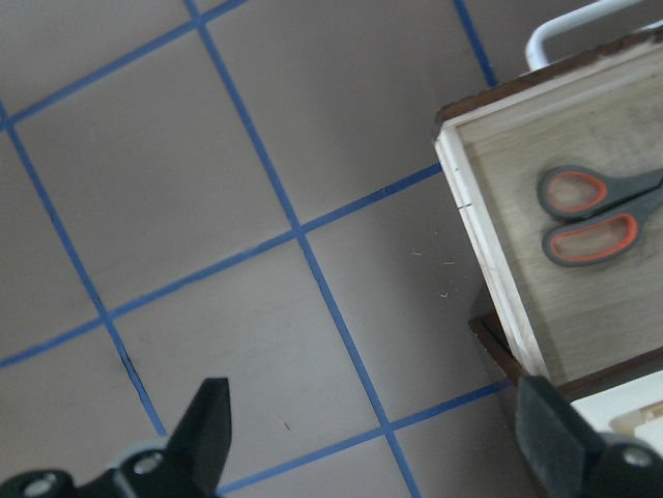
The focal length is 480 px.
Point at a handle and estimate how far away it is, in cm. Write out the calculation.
Location: (574, 192)
Edge pixels: (538, 192), (642, 192)
Apparent span = 642 - 538 = 104 px
Physical span ~ 7.7 cm
Distance = focal length * physical span / apparent span = 480 * 7.7 / 104 = 35.5 cm
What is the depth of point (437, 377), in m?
0.50
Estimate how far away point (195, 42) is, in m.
0.50
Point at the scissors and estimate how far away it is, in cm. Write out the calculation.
Location: (608, 208)
Edge pixels: (600, 173), (600, 261)
Apparent span = 261 - 173 = 88 px
Physical span ~ 6.6 cm
Distance = focal length * physical span / apparent span = 480 * 6.6 / 88 = 36.0 cm
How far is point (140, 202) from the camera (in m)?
0.52
